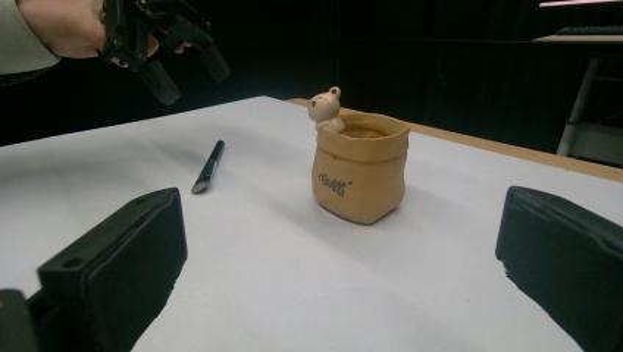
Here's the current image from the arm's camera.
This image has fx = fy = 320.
Q1. Given the spot at pixel (299, 192) and the spot at pixel (150, 140), return the one farther from the camera.
A. the spot at pixel (299, 192)
B. the spot at pixel (150, 140)
A1. B

Q2. The spot at pixel (570, 179) closer than the spot at pixel (557, 56)?
A. No
B. Yes
A2. B

Q3. The spot at pixel (47, 24) is how far from the camera?
A. 0.316 m
B. 0.220 m
A3. A

Q4. Camera-to-spot at pixel (378, 244) range?
A. 0.403 m
B. 1.053 m
C. 0.249 m
D. 0.651 m
A4. C

Q5. Tell me how far into the scene the spot at pixel (97, 220) sits, measured from the camera.
A. 2.129 m
B. 0.294 m
C. 1.100 m
D. 0.569 m
A5. B

Q6. What's the spatial distance between the spot at pixel (299, 192) and the spot at pixel (557, 56)?
A. 1.476 m
B. 2.186 m
C. 3.237 m
D. 0.996 m
A6. D

Q7. Using depth, how far is the spot at pixel (47, 24) from the spot at pixel (378, 244)?
A. 0.116 m
B. 0.689 m
C. 0.211 m
D. 0.381 m
A7. D

